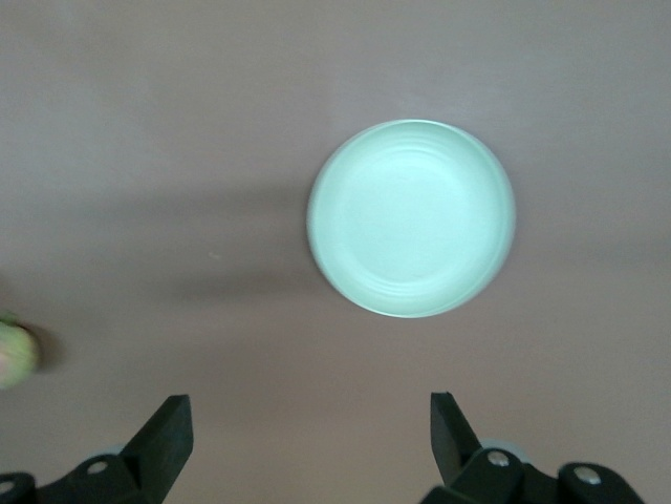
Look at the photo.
- How far is the point at x=18, y=244 from where the picture was taken? Measure in meters.
- 0.506 meters.
- What's the camera's distance to the point at x=217, y=309? Measure in meters.
- 0.516 meters.
- Estimate the distance between the camera and the point at x=115, y=336. Measure in meters.
- 0.530 meters.
- Estimate how far from the lens the point at x=121, y=255 is. Measure in meters.
- 0.505 meters.
- Is the camera more than 0.32 meters away from the point at x=236, y=287? Write 1 for yes and 0 for no.
- 1
